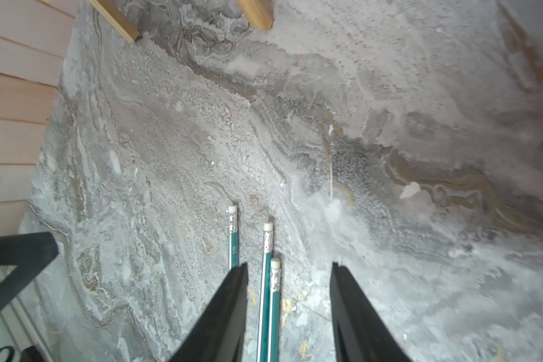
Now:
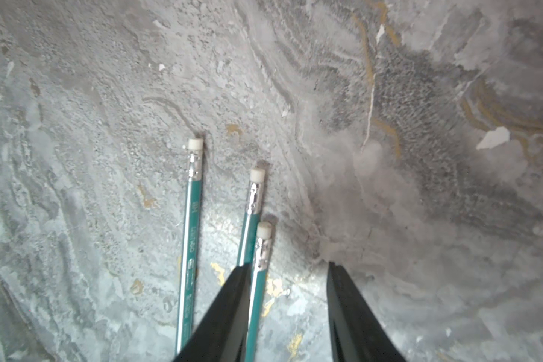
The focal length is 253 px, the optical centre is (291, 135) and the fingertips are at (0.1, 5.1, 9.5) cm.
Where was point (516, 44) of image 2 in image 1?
[412, 127]
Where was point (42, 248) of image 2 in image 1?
[151, 283]
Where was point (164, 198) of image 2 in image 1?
[218, 245]
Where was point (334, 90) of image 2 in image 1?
[308, 167]
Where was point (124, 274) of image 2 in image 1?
[197, 299]
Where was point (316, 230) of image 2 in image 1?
[308, 262]
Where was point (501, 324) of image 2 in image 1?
[441, 329]
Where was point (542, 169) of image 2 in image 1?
[445, 209]
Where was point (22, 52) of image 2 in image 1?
[142, 161]
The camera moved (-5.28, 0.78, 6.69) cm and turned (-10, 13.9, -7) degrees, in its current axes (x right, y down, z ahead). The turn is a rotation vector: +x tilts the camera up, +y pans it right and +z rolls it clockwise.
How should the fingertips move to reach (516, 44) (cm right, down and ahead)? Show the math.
In image 1: (412, 127)
Lens distortion: small
With the camera's turn undone = (412, 127) rotated by (10, -13.9, 7) degrees = (347, 95)
Shift in x = 347 - 516 = -169 px
Pixels from centre = 347 - 291 = 56 px
Depth = (focal length * move right - pixels from centre * move ahead) / shift = (253 * (-5.28) - 56 * 6.69) / (-169) = (-1335.84 - 374.64) / (-169) = -1710.48 / (-169) = 10.1 cm
Right of the camera ≈ 9.0 cm
Down from the camera ≈ -3.4 cm
Offset = (right, down, depth) - fingertips = (9.0, -3.4, 10.1) - (0.1, 5.1, 9.5) = (8.9, -8.5, 0.6) cm
Between the fingers? no
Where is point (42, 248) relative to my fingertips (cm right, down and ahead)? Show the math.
In image 1: (151, 283)
Lens distortion: small, but non-square pixels can throw off triangulation
Estimated depth ≈ 15.0 cm
Right of the camera ≈ -14.8 cm
Down from the camera ≈ 6.3 cm
Offset = (right, down, depth) - fingertips = (-14.8, 6.3, 15.0) - (0.1, 5.1, 9.5) = (-14.9, 1.2, 5.5) cm
Between the fingers? no
